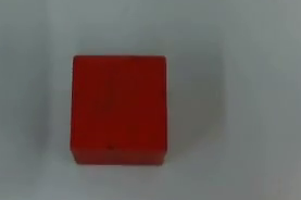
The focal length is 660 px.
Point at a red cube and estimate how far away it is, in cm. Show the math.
Pixel: (119, 108)
Edge pixels: (71, 110), (166, 110)
Size in the image = 166 − 71 = 95 px
Real size ≈ 4.8 cm
Distance from the camera = focal length × real size / size in the image = 660 × 4.8 / 95 = 33.3 cm
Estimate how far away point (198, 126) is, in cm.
37.9
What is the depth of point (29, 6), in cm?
41.0
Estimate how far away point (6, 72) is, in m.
0.397
